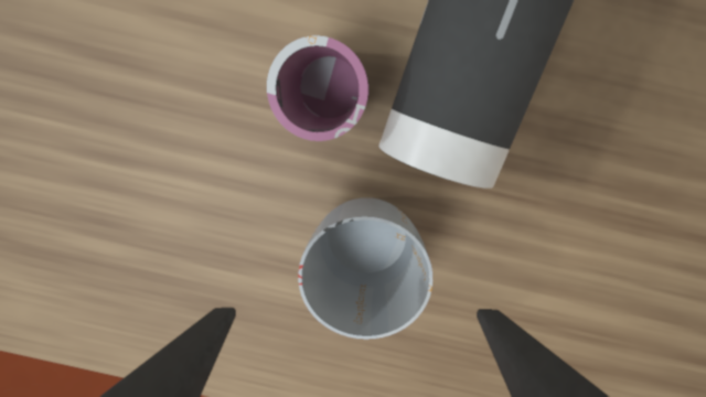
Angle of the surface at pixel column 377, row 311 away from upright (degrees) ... 3 degrees
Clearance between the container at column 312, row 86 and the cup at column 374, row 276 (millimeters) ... 28 mm
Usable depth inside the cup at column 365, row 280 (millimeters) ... 43 mm
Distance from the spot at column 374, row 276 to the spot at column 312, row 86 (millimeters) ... 90 mm
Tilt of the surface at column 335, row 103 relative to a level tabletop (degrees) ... 0 degrees
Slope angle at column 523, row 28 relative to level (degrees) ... 14 degrees
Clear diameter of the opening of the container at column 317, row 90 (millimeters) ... 28 mm
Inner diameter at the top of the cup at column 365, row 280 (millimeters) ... 47 mm
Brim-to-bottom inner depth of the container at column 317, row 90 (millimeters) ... 42 mm
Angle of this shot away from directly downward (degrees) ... 16 degrees
